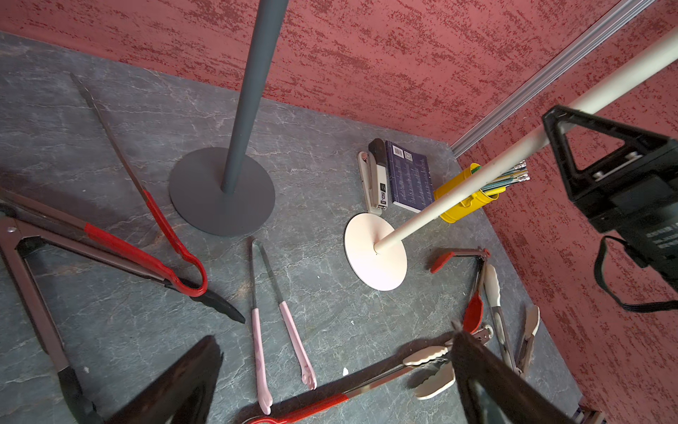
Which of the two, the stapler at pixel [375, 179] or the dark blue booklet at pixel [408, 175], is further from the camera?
the dark blue booklet
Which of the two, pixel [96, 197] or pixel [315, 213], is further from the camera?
pixel [315, 213]
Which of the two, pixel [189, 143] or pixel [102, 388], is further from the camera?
pixel [189, 143]
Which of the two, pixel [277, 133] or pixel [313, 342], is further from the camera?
pixel [277, 133]
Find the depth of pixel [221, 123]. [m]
0.400 meters
